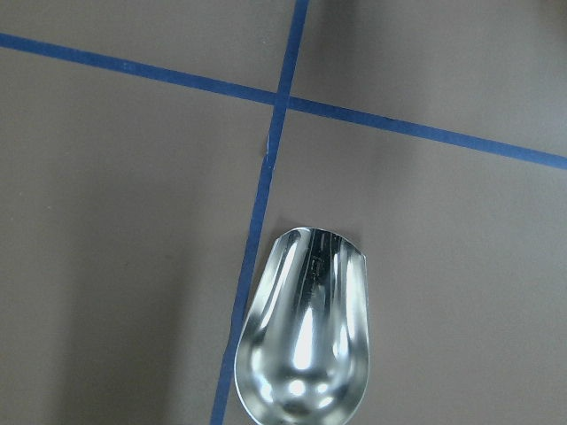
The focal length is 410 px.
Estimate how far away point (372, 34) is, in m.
0.33
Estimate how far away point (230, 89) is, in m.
0.32
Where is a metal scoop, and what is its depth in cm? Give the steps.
Location: (303, 336)
Endpoints: (243, 325), (368, 325)
Size in the image = 368 - 243 = 125 px
Real size ≈ 10.0 cm
Depth = focal length × real size / size in the image = 410 × 10.0 / 125 = 32.8 cm
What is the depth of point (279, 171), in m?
0.33
